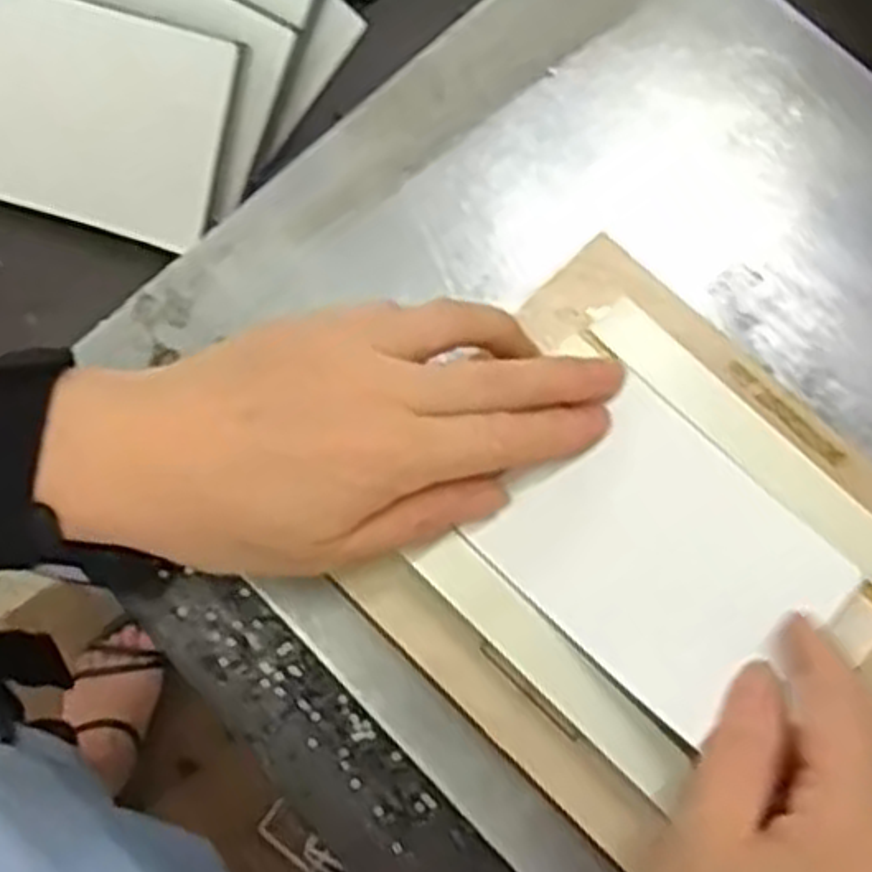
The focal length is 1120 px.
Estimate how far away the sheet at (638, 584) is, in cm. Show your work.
Edge pixels: (614, 400), (842, 610)
Actual size ≈ 10.1 cm
Size in pixels = √((842 − 614)² + (610 − 400)²) = 310 px
Distance from the camera = focal length × actual size ÷ size in pixels = 1120 × 10.1 ÷ 310 = 36.5 cm
